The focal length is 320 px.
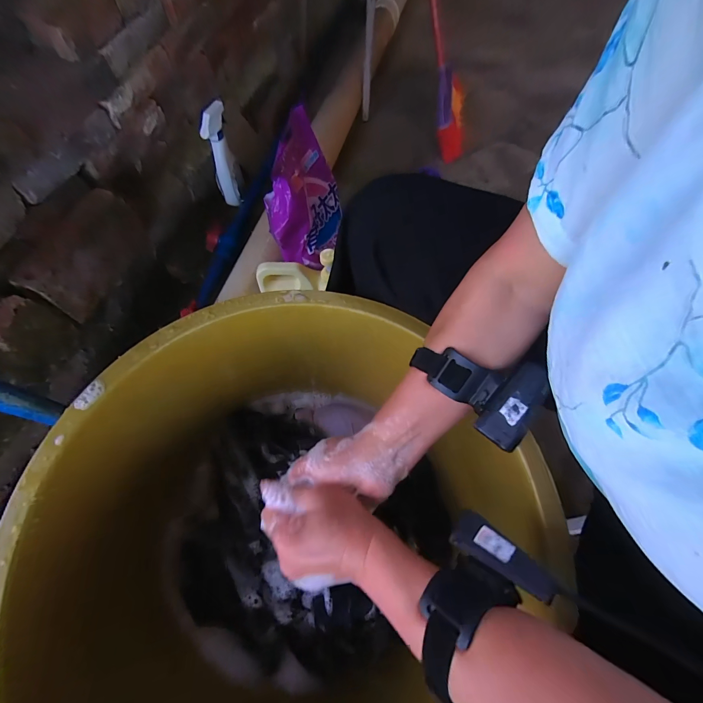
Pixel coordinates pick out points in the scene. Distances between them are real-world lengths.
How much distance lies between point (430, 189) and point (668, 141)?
0.680 feet

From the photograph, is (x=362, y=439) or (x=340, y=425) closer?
(x=362, y=439)

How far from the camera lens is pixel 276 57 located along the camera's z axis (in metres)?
1.035

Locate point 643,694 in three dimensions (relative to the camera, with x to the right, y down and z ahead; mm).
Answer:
(143, 169, 156)

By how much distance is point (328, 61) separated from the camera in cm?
116.6

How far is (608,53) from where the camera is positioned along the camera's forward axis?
0.161 metres

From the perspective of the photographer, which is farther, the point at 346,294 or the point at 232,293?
the point at 232,293

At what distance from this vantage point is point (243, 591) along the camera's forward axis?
370 mm

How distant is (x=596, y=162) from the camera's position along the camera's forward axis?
168 mm

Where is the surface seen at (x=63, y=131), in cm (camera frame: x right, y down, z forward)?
(-49.8, -38.0, 54.9)

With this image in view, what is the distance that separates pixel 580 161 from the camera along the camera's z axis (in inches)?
6.93

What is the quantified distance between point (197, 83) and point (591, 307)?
1.013m

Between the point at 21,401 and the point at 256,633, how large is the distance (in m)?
0.348

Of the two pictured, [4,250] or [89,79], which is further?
[89,79]

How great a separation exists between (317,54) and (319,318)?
126.0cm

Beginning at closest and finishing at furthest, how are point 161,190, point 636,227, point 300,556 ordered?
point 636,227 < point 300,556 < point 161,190

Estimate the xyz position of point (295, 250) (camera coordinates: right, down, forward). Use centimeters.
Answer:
(-11.3, -20.3, 63.9)

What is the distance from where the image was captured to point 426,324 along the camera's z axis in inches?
14.15

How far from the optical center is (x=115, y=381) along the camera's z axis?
31.9 cm

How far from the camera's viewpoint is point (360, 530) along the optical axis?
0.830 feet

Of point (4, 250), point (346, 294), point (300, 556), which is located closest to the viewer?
point (300, 556)

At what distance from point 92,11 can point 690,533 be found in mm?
1014

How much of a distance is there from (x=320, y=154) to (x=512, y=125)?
0.786 meters
